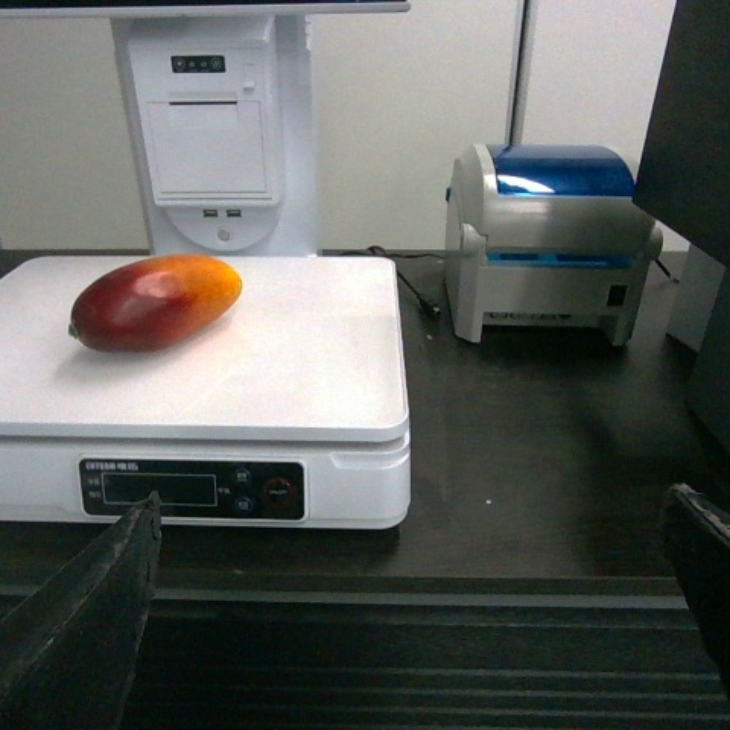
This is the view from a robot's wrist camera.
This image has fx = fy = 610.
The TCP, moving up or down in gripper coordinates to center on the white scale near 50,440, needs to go 138 mm down.
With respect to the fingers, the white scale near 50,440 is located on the left.
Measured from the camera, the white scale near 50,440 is 354 mm away.
